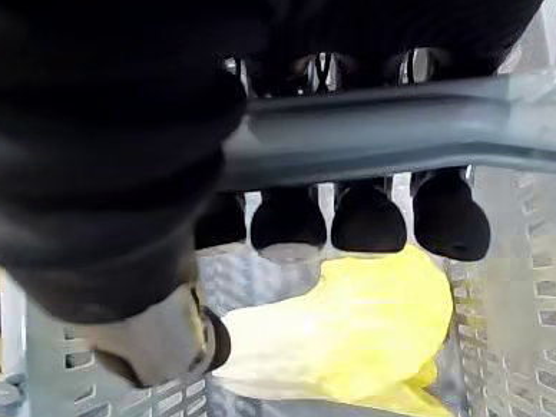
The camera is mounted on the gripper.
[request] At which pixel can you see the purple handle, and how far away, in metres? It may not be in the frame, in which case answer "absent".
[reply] absent
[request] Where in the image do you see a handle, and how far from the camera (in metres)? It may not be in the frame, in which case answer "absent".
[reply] x=533, y=128, 0.069 m
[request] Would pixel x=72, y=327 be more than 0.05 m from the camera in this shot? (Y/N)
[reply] Y.
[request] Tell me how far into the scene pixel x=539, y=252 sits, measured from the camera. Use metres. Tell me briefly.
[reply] Looks like 0.192 m.
